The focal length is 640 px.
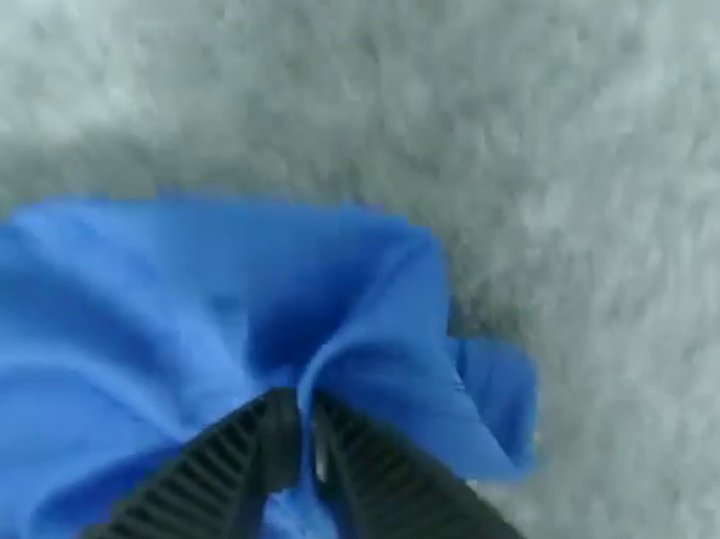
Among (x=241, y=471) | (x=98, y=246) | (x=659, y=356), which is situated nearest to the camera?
(x=241, y=471)

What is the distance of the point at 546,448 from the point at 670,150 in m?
0.081

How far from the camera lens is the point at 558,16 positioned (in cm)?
15.1

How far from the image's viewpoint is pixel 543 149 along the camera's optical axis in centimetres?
15.7

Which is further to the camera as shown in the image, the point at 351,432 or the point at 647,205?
the point at 647,205

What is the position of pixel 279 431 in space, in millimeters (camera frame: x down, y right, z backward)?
(30, -15, -118)

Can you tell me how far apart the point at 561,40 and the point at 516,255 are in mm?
50

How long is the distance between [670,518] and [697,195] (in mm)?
88

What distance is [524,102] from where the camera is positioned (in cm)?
15.5

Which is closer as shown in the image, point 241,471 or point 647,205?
point 241,471

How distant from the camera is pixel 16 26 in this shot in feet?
0.495

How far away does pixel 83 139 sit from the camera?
0.156 m

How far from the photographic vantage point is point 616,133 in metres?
0.157

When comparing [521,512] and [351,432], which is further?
[521,512]

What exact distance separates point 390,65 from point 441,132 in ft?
0.065

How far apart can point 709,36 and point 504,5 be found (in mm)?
47

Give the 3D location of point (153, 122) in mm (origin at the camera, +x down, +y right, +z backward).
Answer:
(-35, -50, -156)

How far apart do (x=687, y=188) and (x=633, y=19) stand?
0.042 metres

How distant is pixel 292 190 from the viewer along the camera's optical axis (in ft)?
0.522

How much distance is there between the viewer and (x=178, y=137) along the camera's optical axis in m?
0.156

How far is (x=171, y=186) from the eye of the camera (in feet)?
0.521

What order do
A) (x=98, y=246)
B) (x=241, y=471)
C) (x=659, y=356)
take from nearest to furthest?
(x=241, y=471) < (x=98, y=246) < (x=659, y=356)

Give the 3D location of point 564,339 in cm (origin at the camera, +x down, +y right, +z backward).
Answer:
(1.8, 5.3, -16.8)
